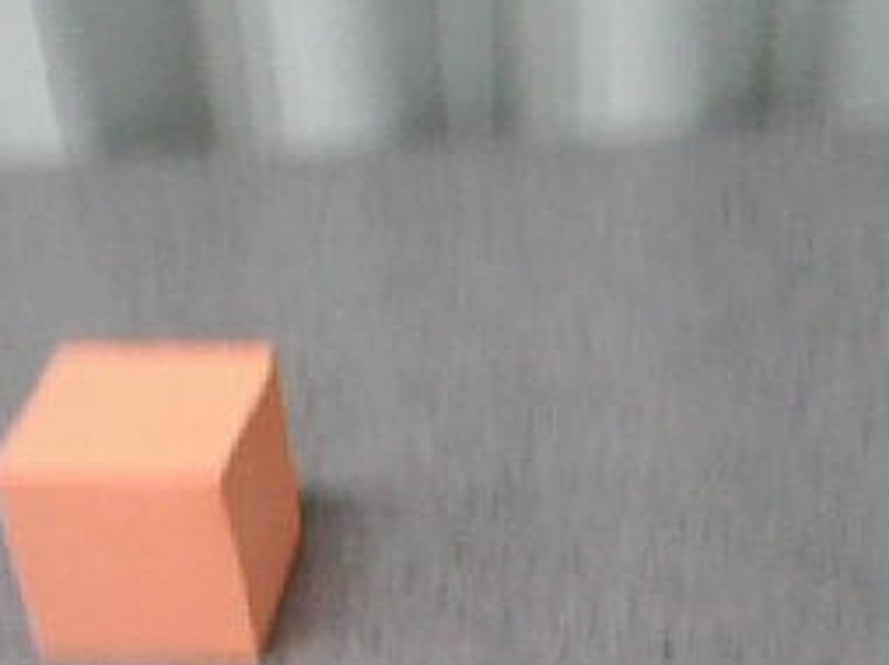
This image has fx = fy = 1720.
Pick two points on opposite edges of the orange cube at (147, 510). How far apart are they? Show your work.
Actual size ≈ 8.5 cm
Endpoints: (147, 344), (147, 659)
Apparent size = 659 − 344 = 315 px
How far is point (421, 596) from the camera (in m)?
0.471
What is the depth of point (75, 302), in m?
0.624
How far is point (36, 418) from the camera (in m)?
0.445
